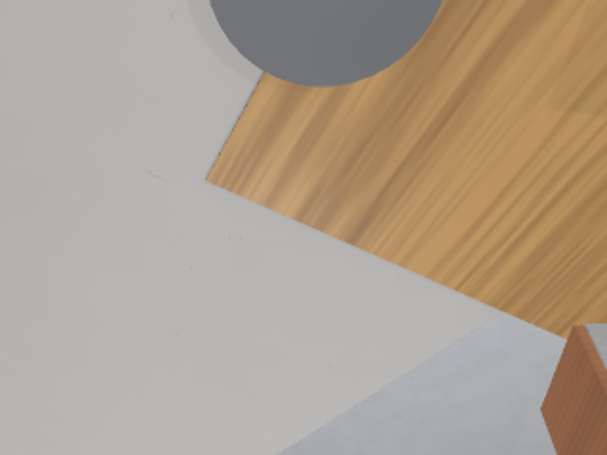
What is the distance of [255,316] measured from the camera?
1.215 ft

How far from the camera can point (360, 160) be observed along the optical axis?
317 mm

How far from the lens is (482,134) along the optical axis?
0.311 metres

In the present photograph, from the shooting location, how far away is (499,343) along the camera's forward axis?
5.386ft

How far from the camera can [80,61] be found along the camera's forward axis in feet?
0.950

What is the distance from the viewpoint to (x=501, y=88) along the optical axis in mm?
299
